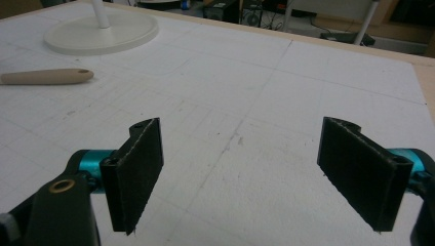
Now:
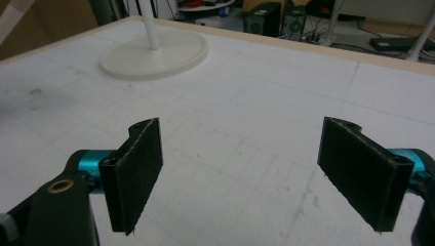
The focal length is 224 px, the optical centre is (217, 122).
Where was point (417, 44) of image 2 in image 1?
[357, 38]
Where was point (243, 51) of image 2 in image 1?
[192, 31]
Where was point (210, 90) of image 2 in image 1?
[158, 62]
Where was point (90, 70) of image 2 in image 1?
[33, 46]
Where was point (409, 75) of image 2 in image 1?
[330, 50]
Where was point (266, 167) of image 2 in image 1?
[202, 119]
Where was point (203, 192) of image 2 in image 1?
hidden
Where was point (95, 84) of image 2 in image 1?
[39, 59]
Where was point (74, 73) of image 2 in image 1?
[14, 49]
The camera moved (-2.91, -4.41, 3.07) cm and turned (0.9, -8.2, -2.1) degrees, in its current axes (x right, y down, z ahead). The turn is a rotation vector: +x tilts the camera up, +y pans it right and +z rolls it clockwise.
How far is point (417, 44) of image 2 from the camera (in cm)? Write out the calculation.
In image 1: (357, 38)
Lens distortion: small
Corrected for the turn = (357, 38) rotated by (-0.9, 8.2, 2.1) degrees = (409, 39)
Parallax in x = 409 − 417 = -8 px, too small to triangulate
Depth by eye ≈ 149.5 cm
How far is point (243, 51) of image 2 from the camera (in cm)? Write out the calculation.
In image 1: (192, 31)
Lens distortion: small
Corrected for the turn = (192, 31) rotated by (-0.9, 8.2, 2.1) degrees = (227, 35)
Parallax in x = 227 − 243 = -16 px
Pixels from centre = 227 − 217 = 10 px
Depth = (focal length × move right − pixels from centre × move ahead) / parallax = (224 × (-2.91) − 10 × 3.07) / (-16) = (-651.84 − 30.7) / (-16) = -682.54 / (-16) = 42.7 cm
